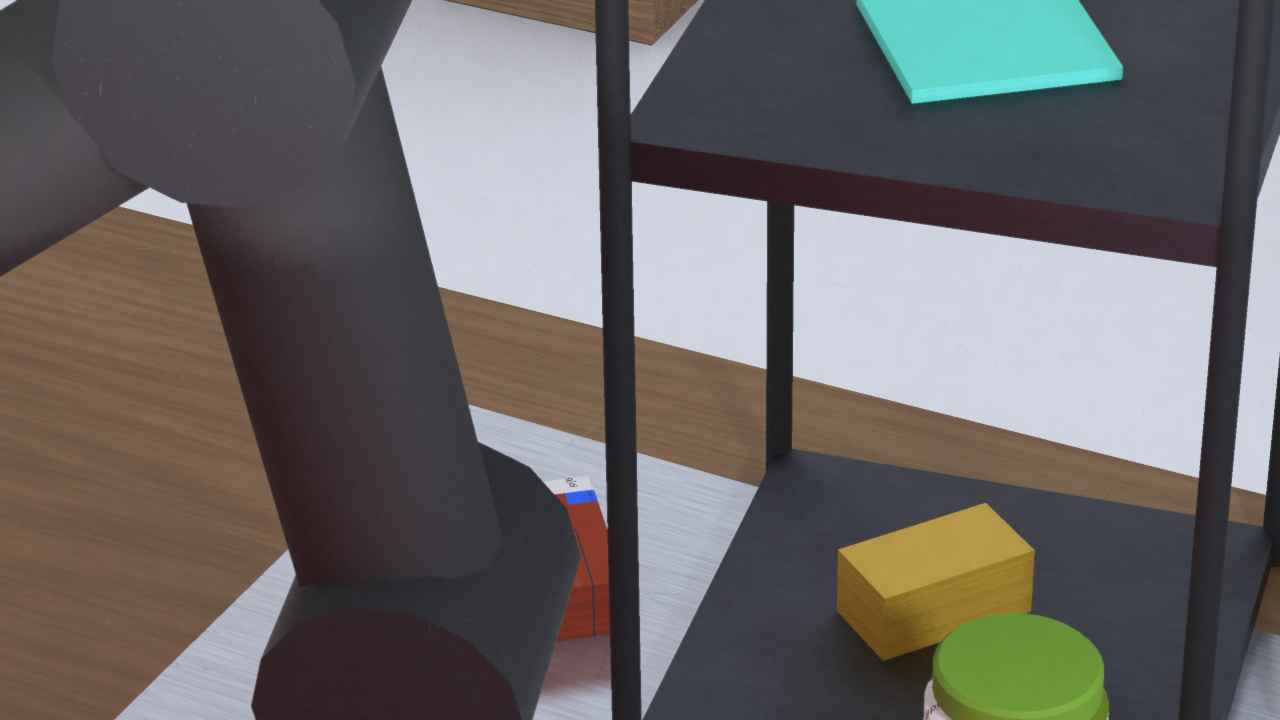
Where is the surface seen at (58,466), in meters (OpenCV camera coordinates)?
(-0.286, 0.052, 1.777)

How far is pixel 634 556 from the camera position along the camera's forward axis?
1497 millimetres

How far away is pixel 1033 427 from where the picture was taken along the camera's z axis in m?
2.96

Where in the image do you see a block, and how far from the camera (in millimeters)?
[933,579], 1600 millimeters

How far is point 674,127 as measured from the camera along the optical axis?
4.597 feet

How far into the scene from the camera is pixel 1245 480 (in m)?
2.89

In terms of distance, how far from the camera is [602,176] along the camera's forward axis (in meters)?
1.40

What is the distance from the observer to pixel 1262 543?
167.8cm

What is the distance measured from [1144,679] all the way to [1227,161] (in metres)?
0.35

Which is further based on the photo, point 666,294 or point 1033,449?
point 666,294

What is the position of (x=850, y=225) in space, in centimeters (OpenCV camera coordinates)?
(18.8, -12.0, 323.2)

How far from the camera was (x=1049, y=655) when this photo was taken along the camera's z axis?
140.4 centimetres

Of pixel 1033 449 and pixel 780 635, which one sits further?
pixel 1033 449

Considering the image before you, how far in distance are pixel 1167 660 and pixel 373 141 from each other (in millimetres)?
522

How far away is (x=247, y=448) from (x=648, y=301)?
1.36 m

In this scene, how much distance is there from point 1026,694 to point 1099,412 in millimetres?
1610

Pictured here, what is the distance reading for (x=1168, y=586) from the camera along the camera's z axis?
1651mm

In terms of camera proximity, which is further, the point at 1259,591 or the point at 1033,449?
the point at 1033,449
